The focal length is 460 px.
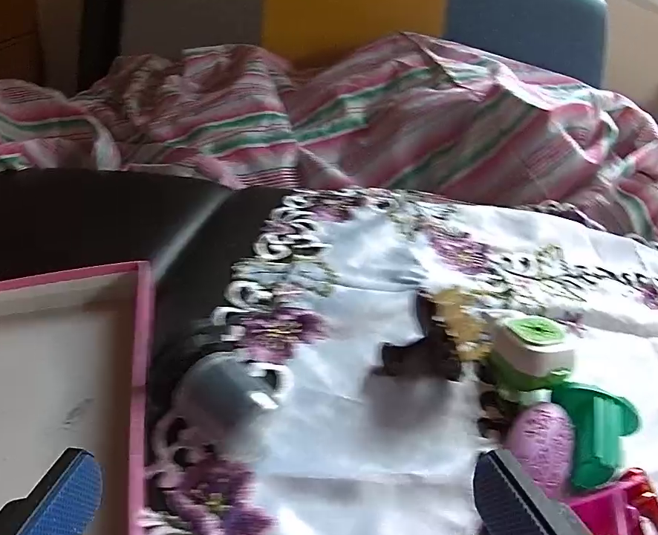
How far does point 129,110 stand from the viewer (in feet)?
2.396

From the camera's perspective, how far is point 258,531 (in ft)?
0.636

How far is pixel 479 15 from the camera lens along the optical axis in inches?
32.31

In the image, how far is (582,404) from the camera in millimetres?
254

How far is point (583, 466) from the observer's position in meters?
0.221

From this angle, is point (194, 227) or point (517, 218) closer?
point (194, 227)

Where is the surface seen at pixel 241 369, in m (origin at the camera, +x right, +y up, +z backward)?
(-0.046, -0.054, -0.233)

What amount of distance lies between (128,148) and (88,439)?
57.6 centimetres

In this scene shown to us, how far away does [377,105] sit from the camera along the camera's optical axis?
0.695 m

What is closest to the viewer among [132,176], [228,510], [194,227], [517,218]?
[228,510]

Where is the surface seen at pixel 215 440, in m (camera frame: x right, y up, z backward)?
(-0.060, -0.092, -0.227)

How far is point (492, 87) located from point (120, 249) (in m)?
0.539

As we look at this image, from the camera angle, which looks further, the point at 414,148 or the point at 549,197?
the point at 414,148

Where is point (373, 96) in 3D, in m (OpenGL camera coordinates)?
(0.076, 0.278, -0.703)

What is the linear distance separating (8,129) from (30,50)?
0.871 metres

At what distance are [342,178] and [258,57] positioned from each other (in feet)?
1.105

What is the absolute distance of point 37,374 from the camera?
0.830 ft

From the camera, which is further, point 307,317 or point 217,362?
point 307,317

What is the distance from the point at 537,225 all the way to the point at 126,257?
1.385ft

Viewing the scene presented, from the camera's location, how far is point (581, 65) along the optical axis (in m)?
0.821

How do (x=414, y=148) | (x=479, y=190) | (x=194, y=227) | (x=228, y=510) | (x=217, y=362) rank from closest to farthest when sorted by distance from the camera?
1. (x=228, y=510)
2. (x=217, y=362)
3. (x=194, y=227)
4. (x=479, y=190)
5. (x=414, y=148)

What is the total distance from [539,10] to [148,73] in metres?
0.852

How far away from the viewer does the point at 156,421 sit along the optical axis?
0.784 ft
